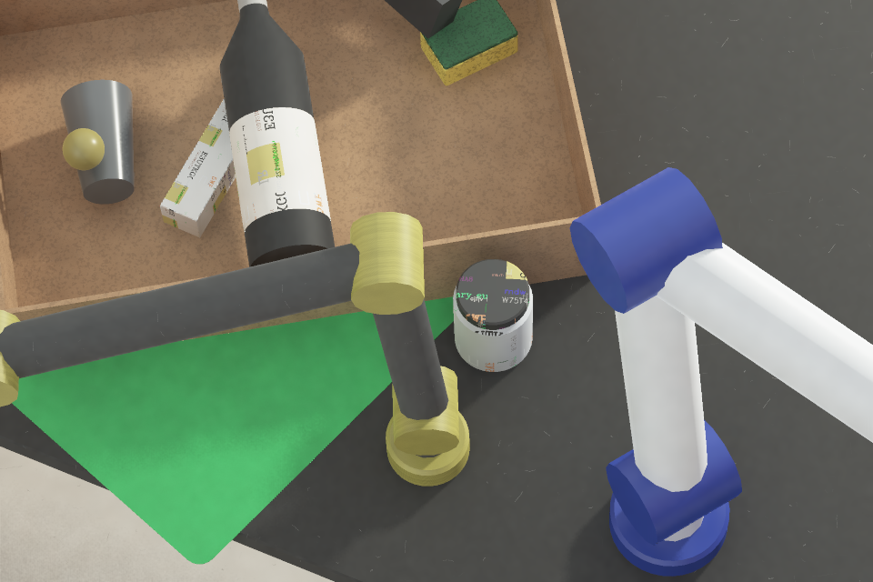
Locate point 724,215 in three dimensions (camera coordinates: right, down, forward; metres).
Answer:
(0.298, -0.079, 2.902)

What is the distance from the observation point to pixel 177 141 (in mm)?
2953

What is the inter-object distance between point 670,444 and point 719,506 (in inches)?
5.47

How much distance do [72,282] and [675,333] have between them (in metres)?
0.747

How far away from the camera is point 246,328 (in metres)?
2.853

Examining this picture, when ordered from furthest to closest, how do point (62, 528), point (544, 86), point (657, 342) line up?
1. point (62, 528)
2. point (544, 86)
3. point (657, 342)

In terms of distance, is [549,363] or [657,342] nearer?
[657,342]

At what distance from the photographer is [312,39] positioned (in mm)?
3005

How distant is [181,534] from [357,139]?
18.63 inches

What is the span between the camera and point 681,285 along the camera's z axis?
2.330 m

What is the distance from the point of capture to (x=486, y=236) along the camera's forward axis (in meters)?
2.762

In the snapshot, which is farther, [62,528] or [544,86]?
[62,528]

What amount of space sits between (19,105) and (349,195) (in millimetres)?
371

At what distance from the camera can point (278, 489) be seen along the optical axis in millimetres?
2777

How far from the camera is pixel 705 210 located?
2.322 meters

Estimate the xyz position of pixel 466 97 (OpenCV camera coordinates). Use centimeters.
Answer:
(3.2, -20.5, 296.8)

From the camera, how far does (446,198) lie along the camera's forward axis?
2.915 m
